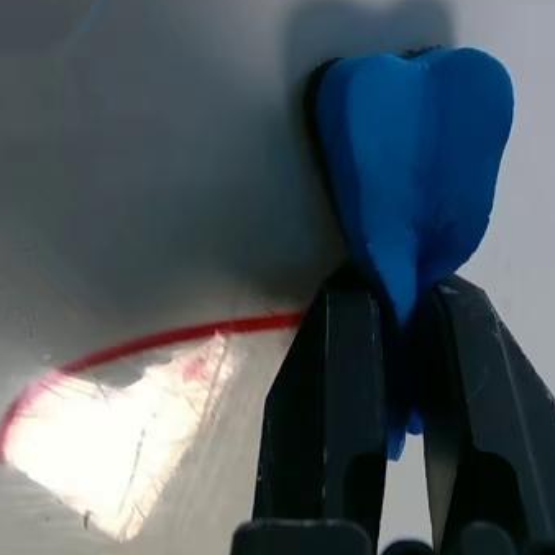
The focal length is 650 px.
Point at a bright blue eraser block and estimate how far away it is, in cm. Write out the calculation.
Location: (412, 130)
Opposite edges: (409, 59), (433, 285)
Apparent span = √((433 − 409)² + (285 − 59)²) = 227 px
Physical span ≈ 3.9 cm
Distance = focal length × physical span ÷ apparent span = 650 × 3.9 ÷ 227 = 11.2 cm
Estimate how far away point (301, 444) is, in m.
0.083
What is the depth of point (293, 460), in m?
0.081
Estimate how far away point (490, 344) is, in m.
0.098
